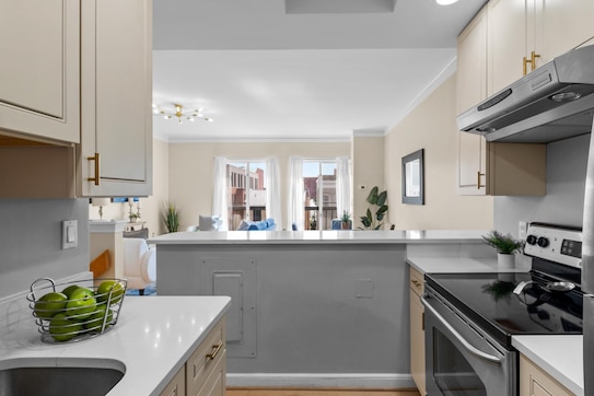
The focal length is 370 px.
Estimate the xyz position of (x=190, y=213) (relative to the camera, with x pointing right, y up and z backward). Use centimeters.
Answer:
(-234, -35, -826)

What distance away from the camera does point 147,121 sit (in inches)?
57.7

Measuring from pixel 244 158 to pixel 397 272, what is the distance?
629cm

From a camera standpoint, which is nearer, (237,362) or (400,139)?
(237,362)

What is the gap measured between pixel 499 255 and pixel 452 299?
76cm

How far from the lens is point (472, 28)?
2078mm

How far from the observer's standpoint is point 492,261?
2.18 meters

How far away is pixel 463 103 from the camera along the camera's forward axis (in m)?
2.21

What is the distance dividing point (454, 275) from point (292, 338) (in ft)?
3.89

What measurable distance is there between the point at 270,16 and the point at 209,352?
1751 mm

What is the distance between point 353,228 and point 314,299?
16.6 ft

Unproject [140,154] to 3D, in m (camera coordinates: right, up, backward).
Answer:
(-0.59, 0.16, -1.41)

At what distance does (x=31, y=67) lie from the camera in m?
0.89

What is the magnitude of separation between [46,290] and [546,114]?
195cm

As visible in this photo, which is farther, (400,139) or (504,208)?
(400,139)

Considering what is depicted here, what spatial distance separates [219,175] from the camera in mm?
8145

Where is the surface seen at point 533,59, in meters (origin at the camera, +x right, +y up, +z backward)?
(0.97, 0.57, -1.49)

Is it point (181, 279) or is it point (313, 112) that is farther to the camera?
point (313, 112)

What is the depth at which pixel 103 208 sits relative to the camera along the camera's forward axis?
6061 mm

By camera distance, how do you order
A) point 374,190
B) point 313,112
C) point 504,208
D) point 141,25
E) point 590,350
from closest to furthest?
point 590,350 → point 141,25 → point 504,208 → point 313,112 → point 374,190

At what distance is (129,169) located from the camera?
1328mm

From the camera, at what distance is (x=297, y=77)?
13.4ft

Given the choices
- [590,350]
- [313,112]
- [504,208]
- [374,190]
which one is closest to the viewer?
[590,350]
